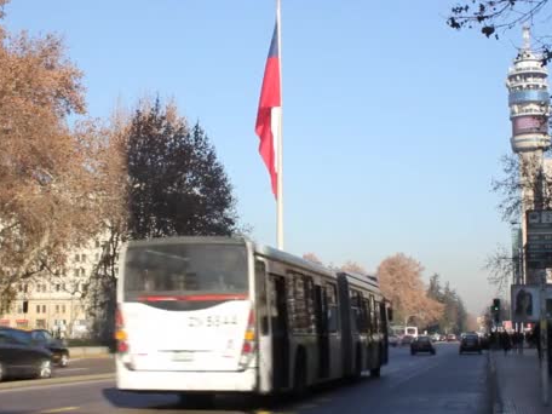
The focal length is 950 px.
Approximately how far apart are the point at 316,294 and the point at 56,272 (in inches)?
1298

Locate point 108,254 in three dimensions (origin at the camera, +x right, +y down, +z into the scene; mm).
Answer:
(-10773, 3072, 61087)

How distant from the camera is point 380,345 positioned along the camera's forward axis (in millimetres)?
31578

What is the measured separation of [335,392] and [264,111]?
1292 cm

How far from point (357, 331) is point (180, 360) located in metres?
11.1

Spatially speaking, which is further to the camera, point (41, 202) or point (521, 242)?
point (521, 242)

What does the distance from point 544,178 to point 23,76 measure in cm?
2641

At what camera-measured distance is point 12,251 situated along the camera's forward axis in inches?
1918

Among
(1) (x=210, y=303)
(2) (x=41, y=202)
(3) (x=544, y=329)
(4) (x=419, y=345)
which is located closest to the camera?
(1) (x=210, y=303)

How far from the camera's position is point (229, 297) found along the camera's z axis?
16.2 meters

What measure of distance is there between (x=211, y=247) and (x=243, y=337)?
5.52 ft

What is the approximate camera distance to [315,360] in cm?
2056

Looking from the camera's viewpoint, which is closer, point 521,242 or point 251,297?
point 251,297

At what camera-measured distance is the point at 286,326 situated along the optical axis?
18113mm

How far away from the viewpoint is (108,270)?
66.4 meters

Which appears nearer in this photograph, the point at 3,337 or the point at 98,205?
the point at 3,337

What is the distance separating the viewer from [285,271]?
727 inches

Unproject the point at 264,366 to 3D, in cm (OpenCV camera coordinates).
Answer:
(-20, 275, 1647)

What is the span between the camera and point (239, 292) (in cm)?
1624

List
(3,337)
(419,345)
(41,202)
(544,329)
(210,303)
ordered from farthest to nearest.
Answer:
1. (419,345)
2. (41,202)
3. (3,337)
4. (544,329)
5. (210,303)

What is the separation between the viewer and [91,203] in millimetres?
47605

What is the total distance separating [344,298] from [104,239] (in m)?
41.1

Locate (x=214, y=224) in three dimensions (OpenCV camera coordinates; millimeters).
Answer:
(-3733, 1071, 58113)
